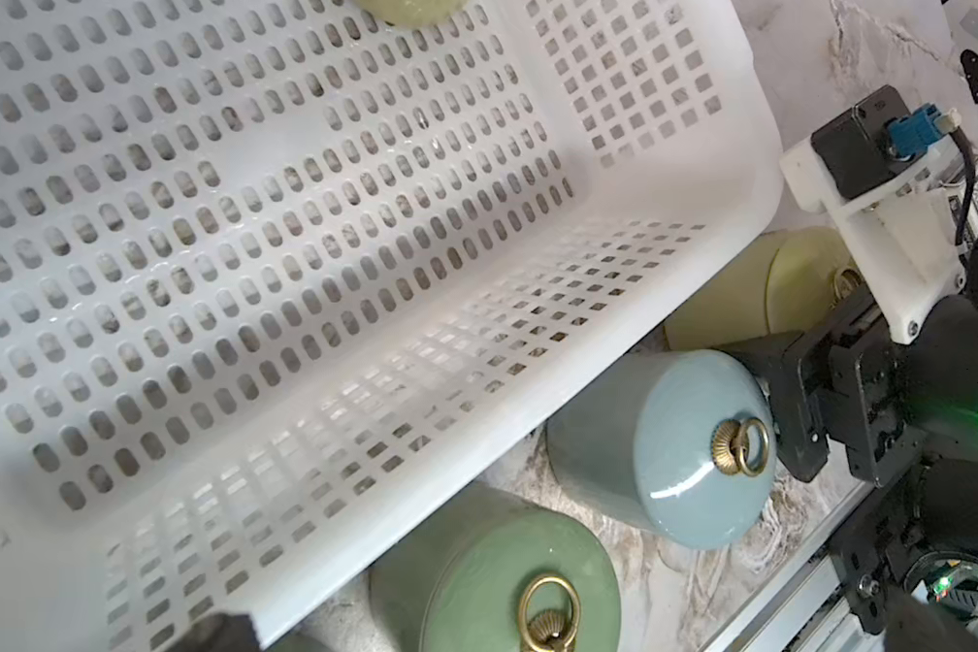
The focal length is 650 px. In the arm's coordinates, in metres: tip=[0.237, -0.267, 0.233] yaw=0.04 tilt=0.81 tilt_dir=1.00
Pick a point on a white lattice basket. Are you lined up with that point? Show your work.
White lattice basket: at (135, 266)
Going straight down, the gripper lands at: (372, 509)
Gap right in the image ≈ -0.072 m
Gap up in the image ≈ 0.078 m
Image right, in the arm's axes = (cos(yaw), sin(yaw)) = (cos(0.04), sin(0.04)) = (0.999, 0.040)
Image up, in the arm's axes = (-sin(yaw), cos(yaw)) = (-0.040, 0.999)
Move = gap right × image right + gap up × image up = -0.072 × (0.999, 0.040) + 0.078 × (-0.040, 0.999) = (-0.075, 0.075) m
New position = tip + move = (0.237, -0.267) + (-0.075, 0.075) = (0.162, -0.192) m
Length of the move = √((-0.075)² + 0.075²) = 0.106 m
Lined up (within 0.02 m)? 0.106 ≥ 0.02, so no
